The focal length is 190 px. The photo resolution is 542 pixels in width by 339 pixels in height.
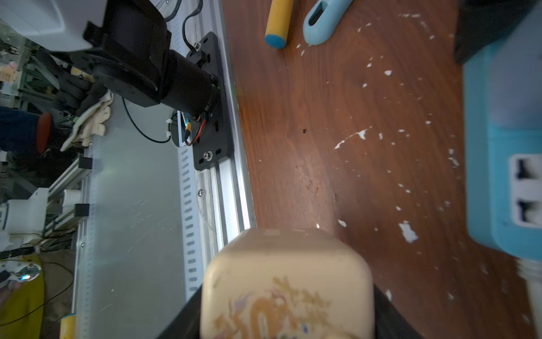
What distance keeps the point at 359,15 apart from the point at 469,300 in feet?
0.779

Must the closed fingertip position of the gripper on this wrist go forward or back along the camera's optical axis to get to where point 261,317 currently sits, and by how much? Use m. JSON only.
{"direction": "back", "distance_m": 0.040}

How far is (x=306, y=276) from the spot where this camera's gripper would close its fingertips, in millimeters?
45

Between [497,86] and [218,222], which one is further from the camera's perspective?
[218,222]

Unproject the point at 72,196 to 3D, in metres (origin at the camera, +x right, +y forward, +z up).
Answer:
(-0.554, 0.517, -0.065)

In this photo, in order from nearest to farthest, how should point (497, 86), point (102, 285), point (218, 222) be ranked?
point (497, 86)
point (218, 222)
point (102, 285)

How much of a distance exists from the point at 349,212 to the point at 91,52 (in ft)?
0.805

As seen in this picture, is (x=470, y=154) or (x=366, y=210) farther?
(x=366, y=210)

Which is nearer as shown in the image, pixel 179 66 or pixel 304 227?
pixel 304 227

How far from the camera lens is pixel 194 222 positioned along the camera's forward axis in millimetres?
270

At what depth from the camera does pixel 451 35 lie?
149mm

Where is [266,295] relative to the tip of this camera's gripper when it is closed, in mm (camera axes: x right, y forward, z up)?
(-3, -39, 17)

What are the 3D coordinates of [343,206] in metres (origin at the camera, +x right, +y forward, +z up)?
(0.061, 0.171, -0.030)

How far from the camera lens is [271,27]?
0.711ft

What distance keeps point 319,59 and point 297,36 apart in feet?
0.159

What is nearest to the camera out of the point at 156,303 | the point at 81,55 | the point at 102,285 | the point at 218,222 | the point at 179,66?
the point at 81,55

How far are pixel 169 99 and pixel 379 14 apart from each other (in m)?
0.235

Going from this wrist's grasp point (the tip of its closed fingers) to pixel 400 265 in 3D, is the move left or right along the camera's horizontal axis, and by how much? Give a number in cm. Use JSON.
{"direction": "right", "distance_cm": 9.5}

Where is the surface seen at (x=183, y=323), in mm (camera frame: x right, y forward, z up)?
(-27, 57, -42)

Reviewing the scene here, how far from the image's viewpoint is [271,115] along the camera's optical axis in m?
0.230

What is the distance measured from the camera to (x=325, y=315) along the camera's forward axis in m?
0.055

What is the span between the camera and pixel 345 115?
0.182m

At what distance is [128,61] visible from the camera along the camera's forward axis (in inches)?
6.28

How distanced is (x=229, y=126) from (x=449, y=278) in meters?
0.249

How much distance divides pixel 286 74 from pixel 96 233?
53.2 centimetres

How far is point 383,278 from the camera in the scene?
0.489 ft

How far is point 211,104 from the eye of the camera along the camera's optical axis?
25.4cm
